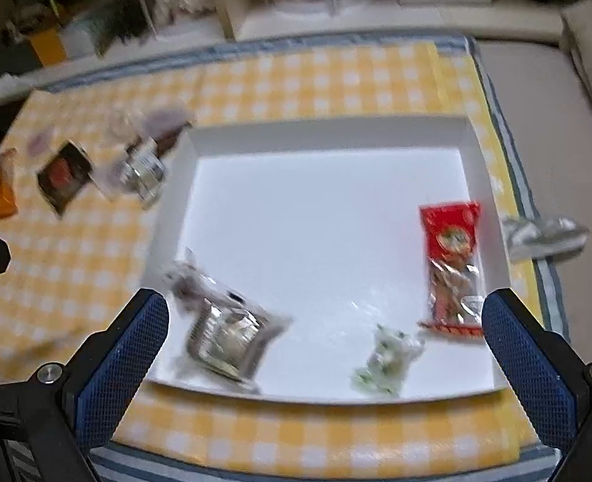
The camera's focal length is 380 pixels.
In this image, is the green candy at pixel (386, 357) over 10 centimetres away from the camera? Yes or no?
Yes.

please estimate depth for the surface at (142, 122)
Approximately 45.4 centimetres.

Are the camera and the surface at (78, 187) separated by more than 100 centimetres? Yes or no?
No.

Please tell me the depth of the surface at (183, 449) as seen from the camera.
Approximately 28.4 centimetres.

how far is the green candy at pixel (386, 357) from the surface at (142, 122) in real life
Approximately 40.2 centimetres.

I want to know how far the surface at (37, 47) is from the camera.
Approximately 60.9 centimetres.

